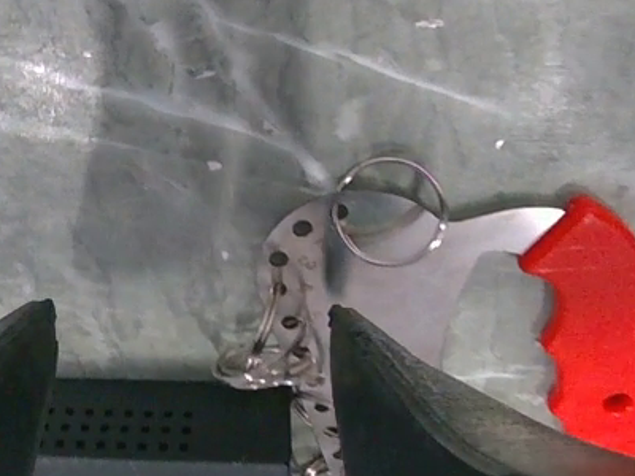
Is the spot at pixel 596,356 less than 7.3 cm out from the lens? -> Nope
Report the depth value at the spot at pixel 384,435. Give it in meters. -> 0.103 m
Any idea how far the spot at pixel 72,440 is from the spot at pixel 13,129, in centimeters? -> 7.5 cm
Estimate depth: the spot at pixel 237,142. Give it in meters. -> 0.140 m
